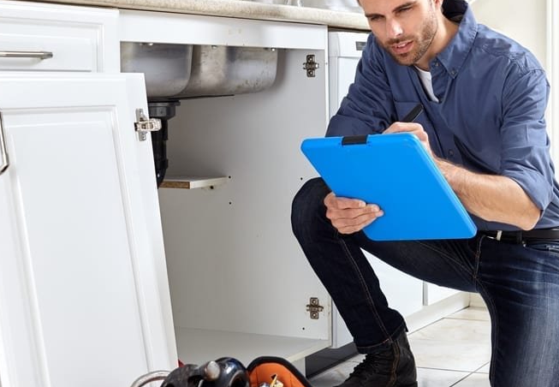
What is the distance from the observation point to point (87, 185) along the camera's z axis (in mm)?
1733

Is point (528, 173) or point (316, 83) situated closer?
point (528, 173)

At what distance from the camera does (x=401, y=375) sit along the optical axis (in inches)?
96.8

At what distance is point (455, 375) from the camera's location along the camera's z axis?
2705 mm

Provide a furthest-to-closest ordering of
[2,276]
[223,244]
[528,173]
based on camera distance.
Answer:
1. [223,244]
2. [528,173]
3. [2,276]

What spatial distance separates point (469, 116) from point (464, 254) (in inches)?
12.7

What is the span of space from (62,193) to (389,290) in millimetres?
1371

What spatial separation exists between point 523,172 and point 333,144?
0.39 metres

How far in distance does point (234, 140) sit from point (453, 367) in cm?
84

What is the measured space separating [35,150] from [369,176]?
1.98 feet

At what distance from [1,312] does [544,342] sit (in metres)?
1.19

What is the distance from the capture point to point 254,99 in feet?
8.73

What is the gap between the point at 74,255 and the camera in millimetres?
1676

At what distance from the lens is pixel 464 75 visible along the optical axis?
7.23ft

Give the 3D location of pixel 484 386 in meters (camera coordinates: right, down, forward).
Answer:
(0.51, 0.48, 2.59)

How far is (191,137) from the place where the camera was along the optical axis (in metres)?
2.76

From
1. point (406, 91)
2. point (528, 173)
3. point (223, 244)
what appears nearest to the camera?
point (528, 173)

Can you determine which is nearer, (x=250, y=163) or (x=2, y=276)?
(x=2, y=276)

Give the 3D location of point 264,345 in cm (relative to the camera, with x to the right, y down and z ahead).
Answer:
(-4, 37, 258)

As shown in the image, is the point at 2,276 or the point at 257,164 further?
the point at 257,164

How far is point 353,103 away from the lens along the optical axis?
2.37m

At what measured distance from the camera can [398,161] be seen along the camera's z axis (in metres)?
1.78

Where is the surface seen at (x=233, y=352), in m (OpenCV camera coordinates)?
(-0.11, 0.38, 2.52)
